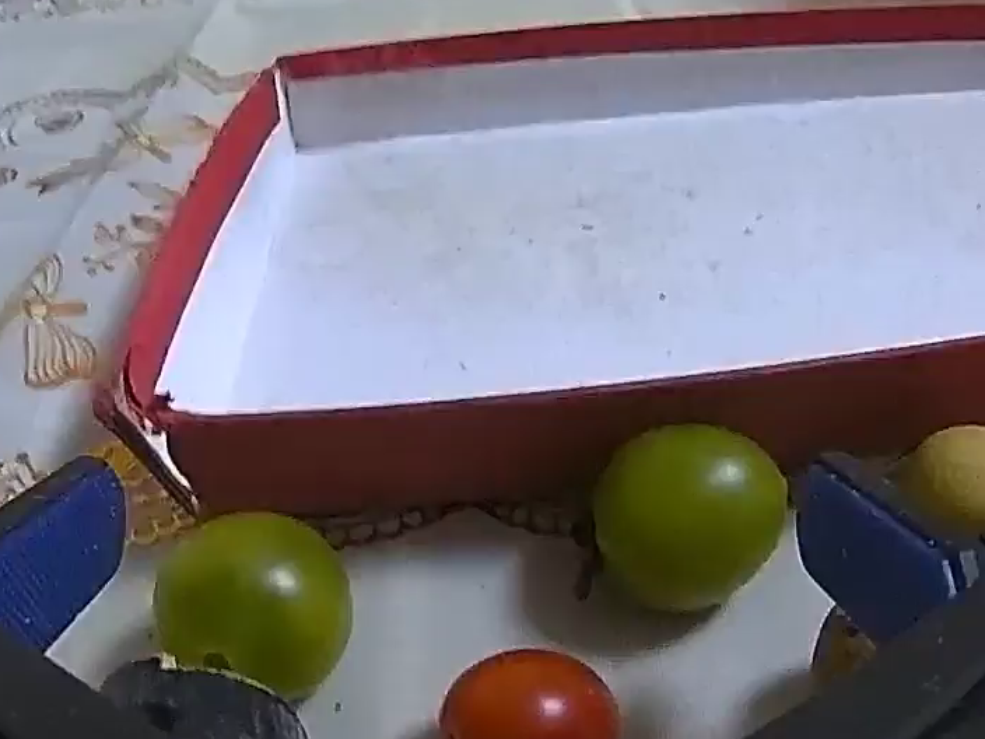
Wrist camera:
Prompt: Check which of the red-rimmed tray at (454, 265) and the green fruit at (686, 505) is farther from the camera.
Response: the red-rimmed tray

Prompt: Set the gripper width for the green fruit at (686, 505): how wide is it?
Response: ~3.3 centimeters

